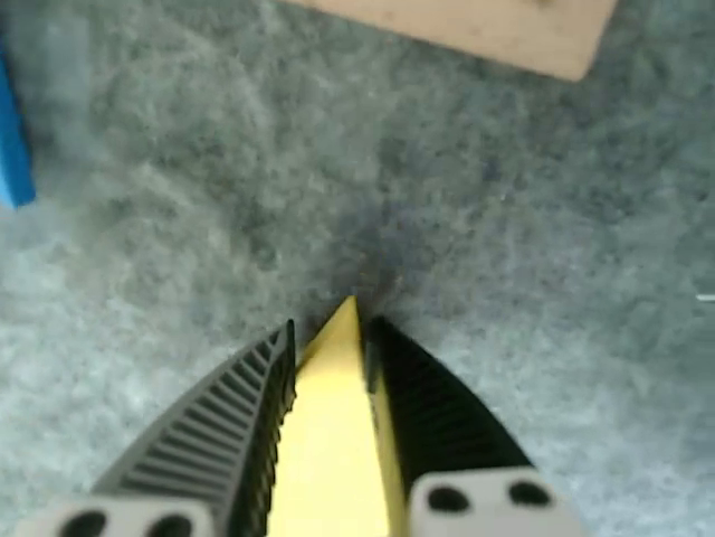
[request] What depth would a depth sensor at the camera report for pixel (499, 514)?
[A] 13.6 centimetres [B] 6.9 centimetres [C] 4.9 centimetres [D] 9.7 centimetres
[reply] [B]
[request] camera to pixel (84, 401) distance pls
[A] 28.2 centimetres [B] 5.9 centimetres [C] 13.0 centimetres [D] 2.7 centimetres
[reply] [C]
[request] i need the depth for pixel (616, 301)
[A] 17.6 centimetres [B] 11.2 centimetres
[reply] [B]
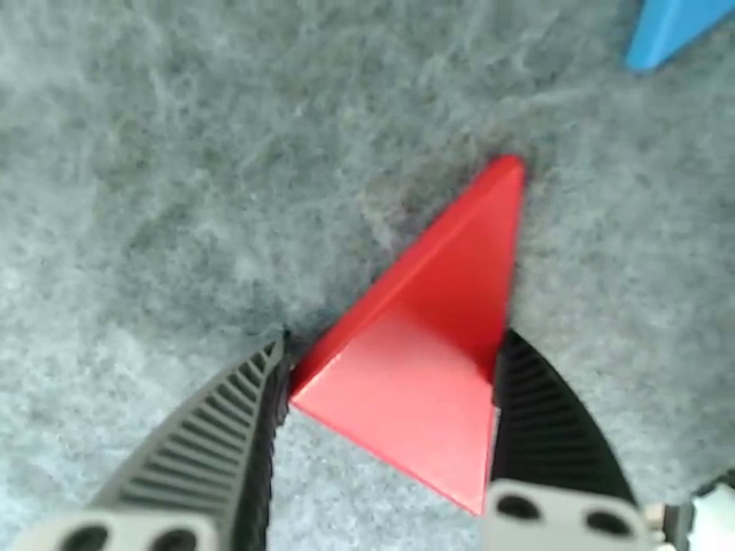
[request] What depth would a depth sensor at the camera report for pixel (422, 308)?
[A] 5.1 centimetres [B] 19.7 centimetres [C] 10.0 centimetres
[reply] [C]
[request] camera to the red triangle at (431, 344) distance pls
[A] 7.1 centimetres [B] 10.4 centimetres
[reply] [B]
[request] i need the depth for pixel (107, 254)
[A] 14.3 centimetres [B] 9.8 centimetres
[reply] [B]
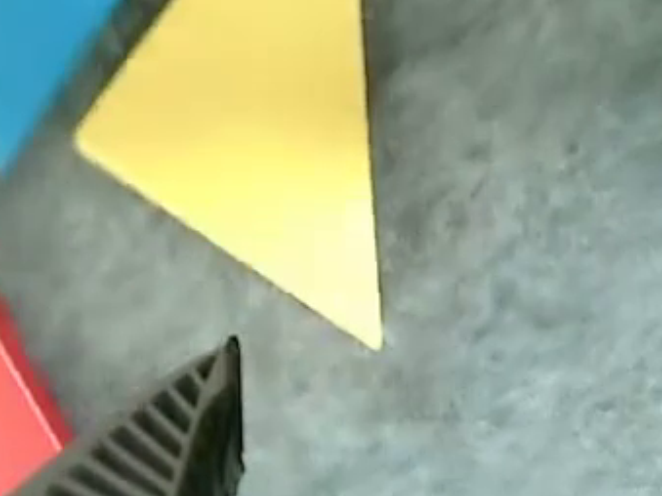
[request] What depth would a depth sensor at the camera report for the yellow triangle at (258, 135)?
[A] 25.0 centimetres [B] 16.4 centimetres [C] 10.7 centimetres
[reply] [B]
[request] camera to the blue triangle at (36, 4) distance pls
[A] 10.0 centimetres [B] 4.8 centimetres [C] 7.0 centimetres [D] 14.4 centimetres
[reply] [D]
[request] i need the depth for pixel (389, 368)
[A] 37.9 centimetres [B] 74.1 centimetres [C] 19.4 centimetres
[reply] [C]
